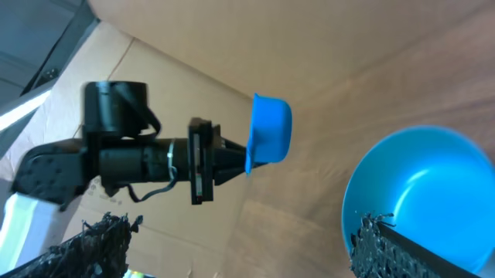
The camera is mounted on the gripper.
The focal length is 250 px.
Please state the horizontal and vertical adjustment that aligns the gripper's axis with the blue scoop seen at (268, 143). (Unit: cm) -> 2.5 cm to the right, then 5.2 cm down
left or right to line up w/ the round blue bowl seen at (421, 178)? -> right
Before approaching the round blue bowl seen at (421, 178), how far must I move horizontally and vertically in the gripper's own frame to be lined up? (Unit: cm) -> 21.1 cm to the right, then 9.8 cm down
